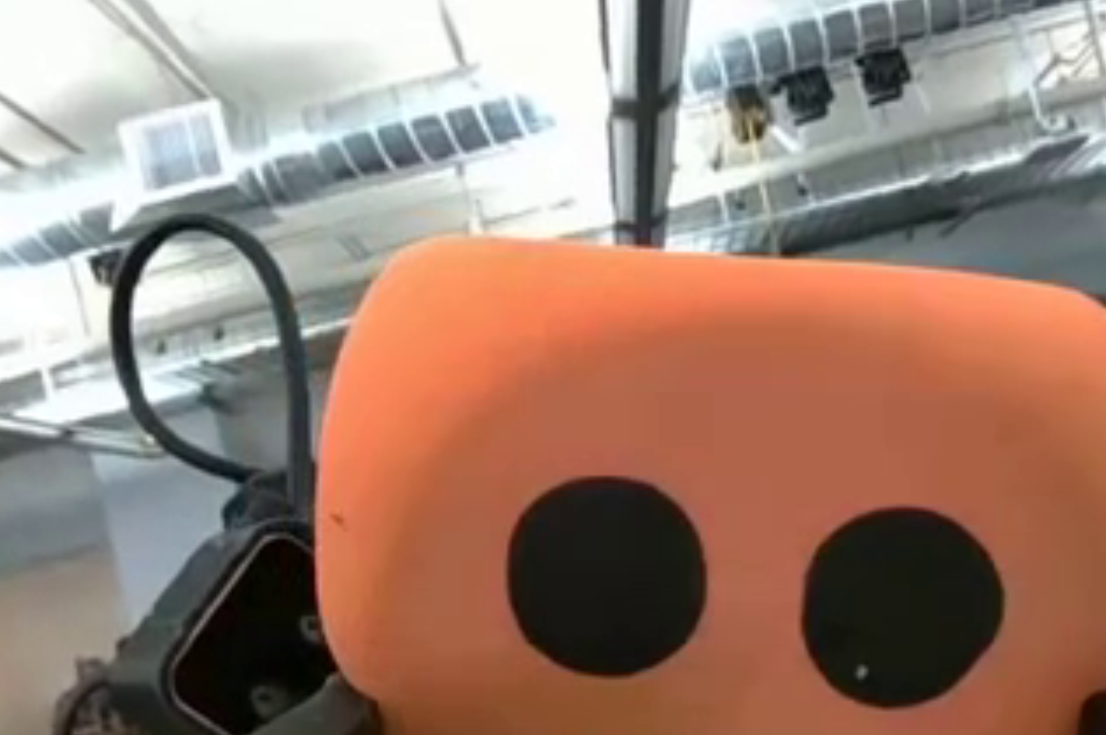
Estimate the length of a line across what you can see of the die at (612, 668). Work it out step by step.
Actual size ~ 6.6 cm
Opposite edges: (333, 649), (1083, 702)
Size in the image = sqrt((1083 - 333)**2 + (702 - 649)**2) = 752 px
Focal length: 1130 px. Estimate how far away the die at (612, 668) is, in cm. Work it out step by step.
Depth = focal length * actual size / size in the image = 1130 * 6.6 / 752 = 9.9 cm
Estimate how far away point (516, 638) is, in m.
0.10
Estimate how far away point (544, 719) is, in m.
0.10
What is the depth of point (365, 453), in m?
0.10
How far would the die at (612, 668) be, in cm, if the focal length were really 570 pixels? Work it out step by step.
Depth = focal length * actual size / size in the image = 570 * 6.6 / 752 = 5.0 cm
